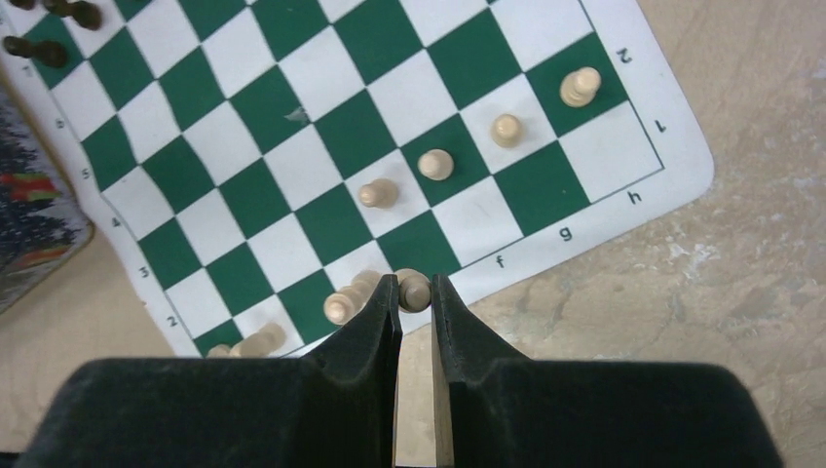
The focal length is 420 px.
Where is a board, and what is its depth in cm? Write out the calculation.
Position in the image: (225, 111)
Endpoints: (72, 177), (711, 177)
Span in the image = 711 − 72 = 639 px
Physical span ≈ 37.4 cm
Depth = focal length × physical span / span in the image = 420 × 37.4 / 639 = 24.6 cm
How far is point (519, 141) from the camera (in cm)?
21.2
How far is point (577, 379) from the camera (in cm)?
3.3
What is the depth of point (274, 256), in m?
0.255
